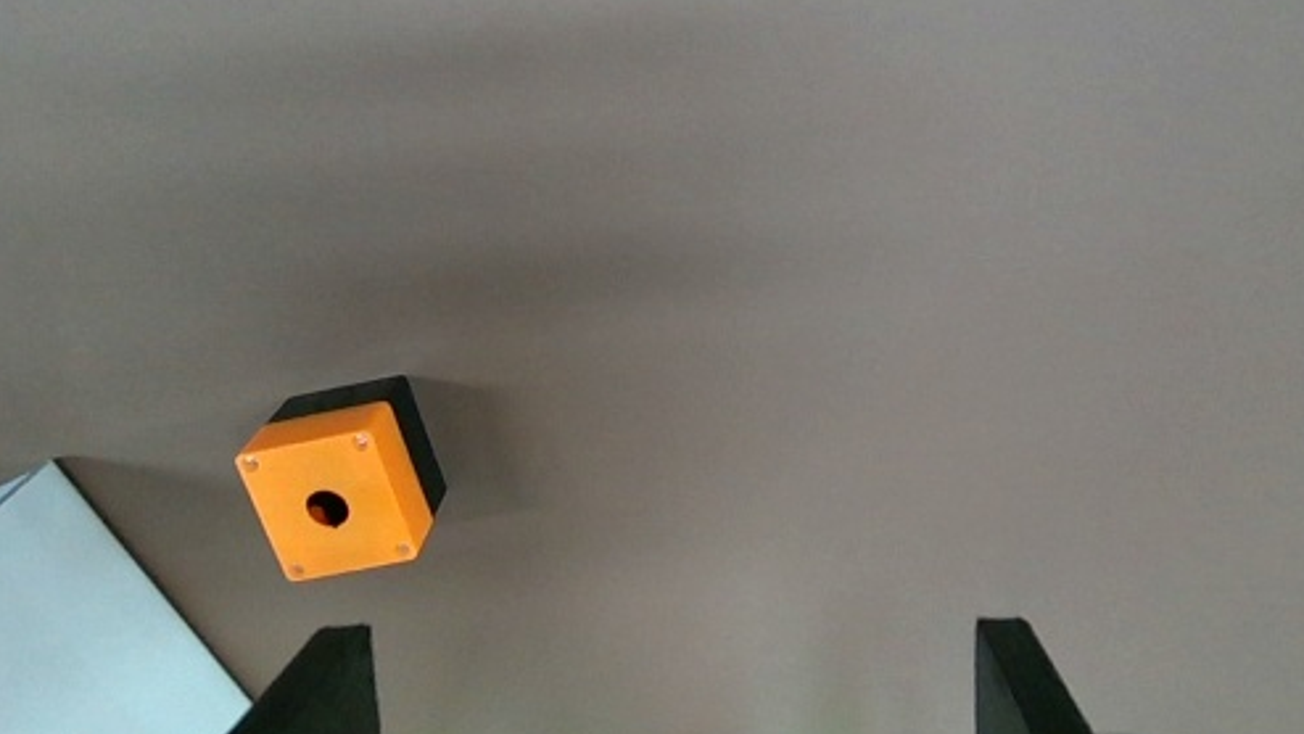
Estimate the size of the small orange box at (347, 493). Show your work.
Actual size ≈ 9.8 cm
Edge pixels: (312, 395), (373, 567)
Size in pixels = √((373 − 312)² + (567 − 395)²) = 182 px
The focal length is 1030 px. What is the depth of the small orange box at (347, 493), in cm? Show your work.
Depth = focal length × actual size ÷ size in pixels = 1030 × 9.8 ÷ 182 = 55.5 cm
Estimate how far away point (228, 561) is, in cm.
59.9
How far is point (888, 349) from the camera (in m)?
0.557
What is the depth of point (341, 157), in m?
0.518
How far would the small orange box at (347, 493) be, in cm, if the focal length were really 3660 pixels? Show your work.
Depth = focal length × actual size ÷ size in pixels = 3660 × 9.8 ÷ 182 = 197.1 cm
